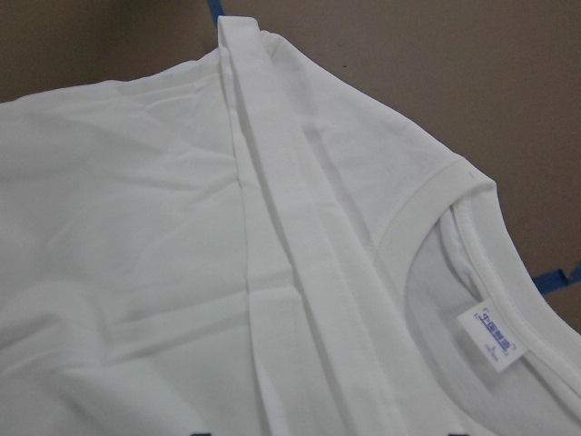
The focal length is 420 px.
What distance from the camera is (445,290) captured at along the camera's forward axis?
22.7cm

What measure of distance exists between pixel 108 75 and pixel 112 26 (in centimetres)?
5.2

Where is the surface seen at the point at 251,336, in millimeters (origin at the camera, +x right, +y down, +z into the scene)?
(-21, 63, 222)

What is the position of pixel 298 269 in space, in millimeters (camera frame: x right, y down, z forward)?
(4, 30, 237)

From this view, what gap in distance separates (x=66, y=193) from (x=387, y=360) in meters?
0.218

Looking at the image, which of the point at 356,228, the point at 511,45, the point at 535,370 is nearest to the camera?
the point at 535,370

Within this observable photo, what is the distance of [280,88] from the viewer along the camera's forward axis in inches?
11.68

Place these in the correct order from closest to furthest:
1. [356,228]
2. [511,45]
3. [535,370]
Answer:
[535,370], [356,228], [511,45]

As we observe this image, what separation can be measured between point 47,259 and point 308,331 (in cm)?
16.0

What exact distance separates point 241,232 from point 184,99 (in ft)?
0.374

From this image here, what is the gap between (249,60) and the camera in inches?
12.16

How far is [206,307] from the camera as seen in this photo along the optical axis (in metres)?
0.231

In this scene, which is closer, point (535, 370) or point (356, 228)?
point (535, 370)

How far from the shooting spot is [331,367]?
0.695 ft

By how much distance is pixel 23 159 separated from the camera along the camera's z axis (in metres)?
0.282

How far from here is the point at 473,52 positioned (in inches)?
11.90

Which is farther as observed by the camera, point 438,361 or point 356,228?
point 356,228

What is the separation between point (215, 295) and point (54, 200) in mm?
126

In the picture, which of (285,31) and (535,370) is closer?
(535,370)

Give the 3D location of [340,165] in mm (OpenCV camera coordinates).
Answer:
(31, -32, 267)

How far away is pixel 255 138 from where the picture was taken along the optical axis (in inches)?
10.97

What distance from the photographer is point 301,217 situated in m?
0.252

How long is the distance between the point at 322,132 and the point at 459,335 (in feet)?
0.489
